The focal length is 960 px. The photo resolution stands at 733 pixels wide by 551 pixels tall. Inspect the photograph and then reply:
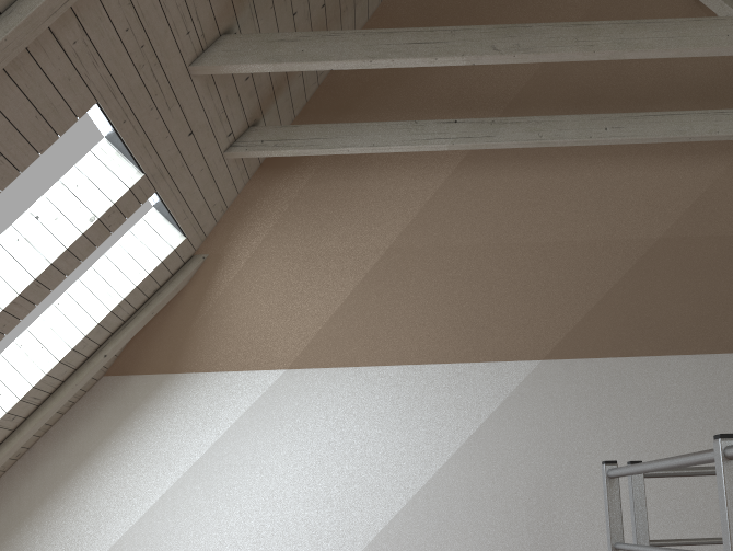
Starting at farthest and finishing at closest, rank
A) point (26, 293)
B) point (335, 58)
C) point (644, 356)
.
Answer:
point (644, 356) → point (26, 293) → point (335, 58)

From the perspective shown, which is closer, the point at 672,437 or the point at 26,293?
the point at 26,293

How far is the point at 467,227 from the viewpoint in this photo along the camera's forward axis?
3.57 meters

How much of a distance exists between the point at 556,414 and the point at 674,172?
1008 mm

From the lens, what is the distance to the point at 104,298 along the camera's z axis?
3350 millimetres

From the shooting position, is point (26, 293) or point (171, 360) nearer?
point (26, 293)

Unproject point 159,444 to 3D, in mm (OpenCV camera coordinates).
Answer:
(-807, 656, 3707)

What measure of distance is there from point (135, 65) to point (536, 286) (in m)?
1.87

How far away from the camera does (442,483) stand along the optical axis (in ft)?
12.0

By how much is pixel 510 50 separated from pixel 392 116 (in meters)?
0.91

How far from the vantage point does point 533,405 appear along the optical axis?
374cm

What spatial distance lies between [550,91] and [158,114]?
4.74 feet

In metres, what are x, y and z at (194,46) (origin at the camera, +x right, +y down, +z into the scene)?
(-0.44, -0.58, 2.49)

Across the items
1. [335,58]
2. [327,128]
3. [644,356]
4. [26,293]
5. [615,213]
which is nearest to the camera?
[335,58]

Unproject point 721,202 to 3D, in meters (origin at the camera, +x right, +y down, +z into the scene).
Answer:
(1.30, -0.27, 3.55)

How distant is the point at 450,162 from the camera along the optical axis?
347 cm

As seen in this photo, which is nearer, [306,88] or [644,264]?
[306,88]

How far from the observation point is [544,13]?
328 cm

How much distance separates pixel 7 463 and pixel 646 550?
8.42ft

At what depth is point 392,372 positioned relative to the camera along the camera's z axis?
149 inches

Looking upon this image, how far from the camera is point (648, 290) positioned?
12.1ft

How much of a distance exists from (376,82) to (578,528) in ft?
5.96

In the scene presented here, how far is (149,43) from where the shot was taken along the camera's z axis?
2.31m
